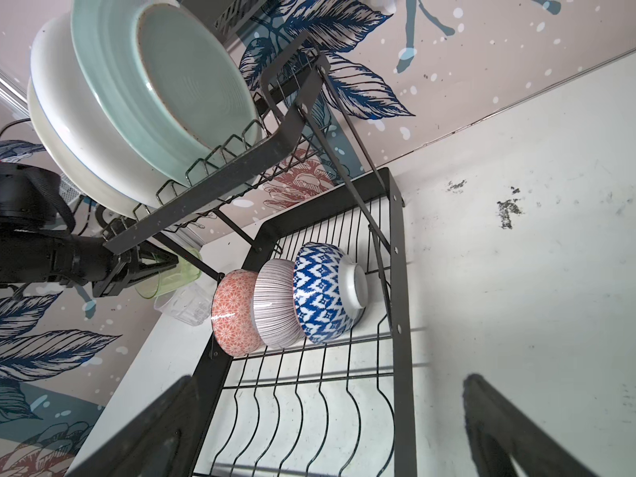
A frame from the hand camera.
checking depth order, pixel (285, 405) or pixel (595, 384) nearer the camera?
pixel (595, 384)
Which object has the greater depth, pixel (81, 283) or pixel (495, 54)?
pixel (495, 54)
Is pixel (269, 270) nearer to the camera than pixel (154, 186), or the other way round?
pixel (154, 186)
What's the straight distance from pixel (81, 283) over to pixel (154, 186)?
roughly 0.210 m
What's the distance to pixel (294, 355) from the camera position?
roughly 0.355 m
